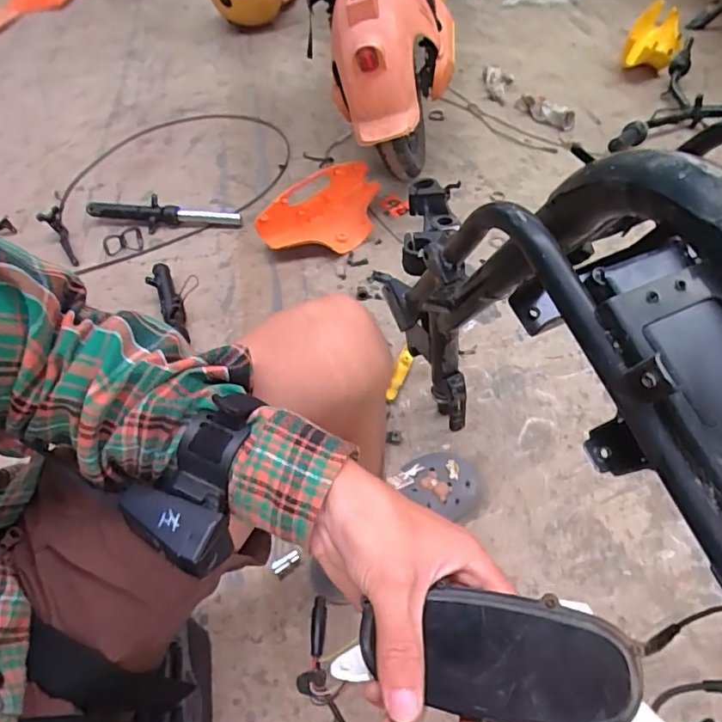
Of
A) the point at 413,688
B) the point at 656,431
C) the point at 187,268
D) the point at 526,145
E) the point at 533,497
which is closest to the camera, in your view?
the point at 413,688

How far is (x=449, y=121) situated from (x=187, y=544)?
1265mm

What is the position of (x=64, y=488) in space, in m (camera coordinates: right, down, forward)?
(-0.215, 0.092, 0.374)

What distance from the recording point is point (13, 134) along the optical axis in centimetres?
133.6

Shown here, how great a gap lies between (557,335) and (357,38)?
0.607 meters

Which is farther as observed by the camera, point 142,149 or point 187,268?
point 142,149

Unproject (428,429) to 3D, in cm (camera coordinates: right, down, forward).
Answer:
(11.1, 11.2, 85.8)

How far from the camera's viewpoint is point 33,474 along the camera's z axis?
403 mm

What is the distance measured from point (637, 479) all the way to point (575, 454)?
93 mm

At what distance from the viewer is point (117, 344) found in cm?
33.0

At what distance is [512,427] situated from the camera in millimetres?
844

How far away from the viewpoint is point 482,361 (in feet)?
3.045

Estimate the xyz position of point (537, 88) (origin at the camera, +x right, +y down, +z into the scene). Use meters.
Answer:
(0.462, -0.715, 1.364)

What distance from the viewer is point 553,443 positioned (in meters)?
0.827

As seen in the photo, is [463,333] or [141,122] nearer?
[463,333]

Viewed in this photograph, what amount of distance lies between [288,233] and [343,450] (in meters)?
0.835

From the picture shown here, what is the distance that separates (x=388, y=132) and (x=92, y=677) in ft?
2.902

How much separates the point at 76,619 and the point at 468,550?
0.282 meters

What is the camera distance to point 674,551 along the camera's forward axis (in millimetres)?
722

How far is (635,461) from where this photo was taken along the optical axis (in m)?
0.286

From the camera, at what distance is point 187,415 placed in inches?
12.57

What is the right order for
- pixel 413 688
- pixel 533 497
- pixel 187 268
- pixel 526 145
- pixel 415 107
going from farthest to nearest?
pixel 526 145
pixel 187 268
pixel 415 107
pixel 533 497
pixel 413 688

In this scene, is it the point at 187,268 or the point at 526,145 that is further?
the point at 526,145
